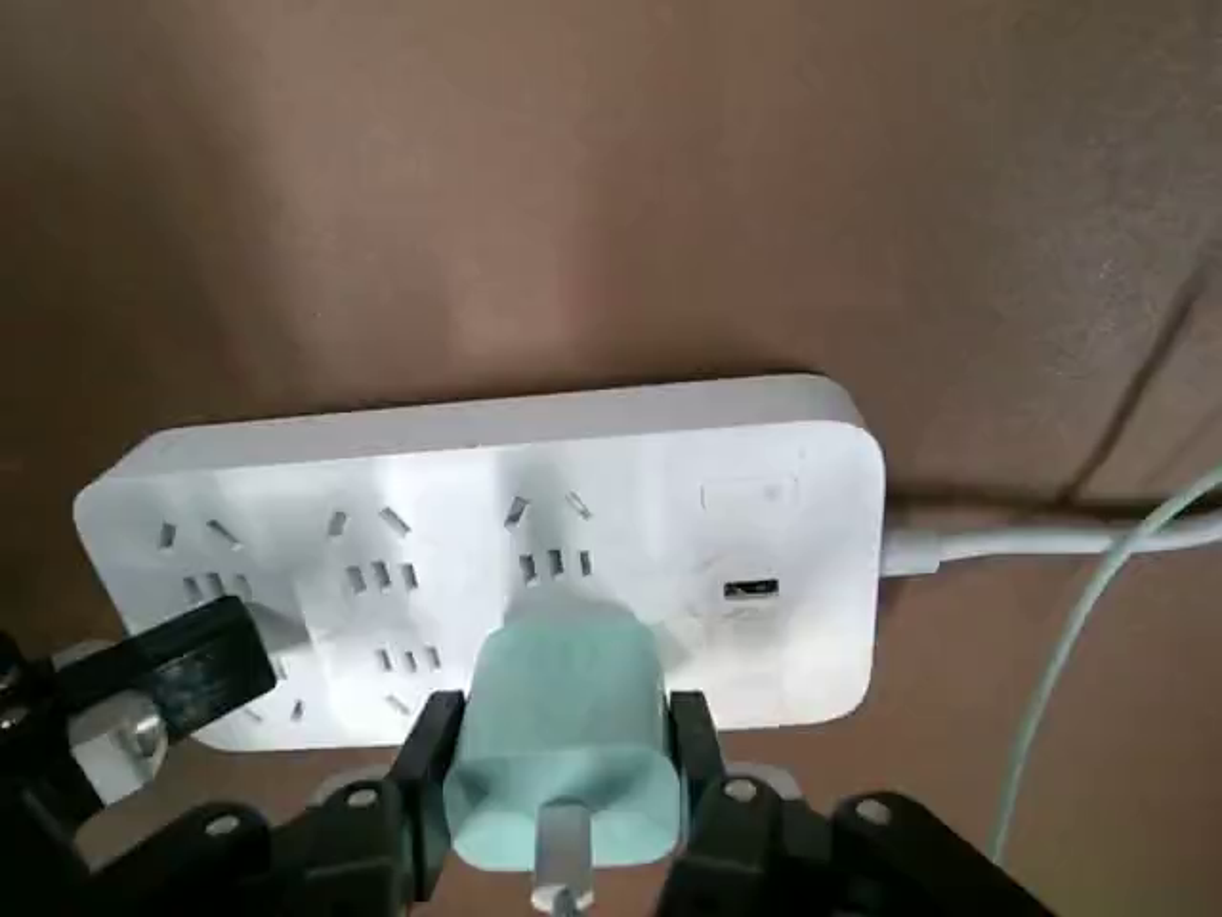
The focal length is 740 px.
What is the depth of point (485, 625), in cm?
17.7
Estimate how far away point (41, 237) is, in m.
0.16
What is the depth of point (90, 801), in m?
0.14
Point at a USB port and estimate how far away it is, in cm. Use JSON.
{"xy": [745, 587], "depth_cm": 17.0}
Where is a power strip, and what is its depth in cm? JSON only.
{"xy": [379, 535], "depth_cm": 16.7}
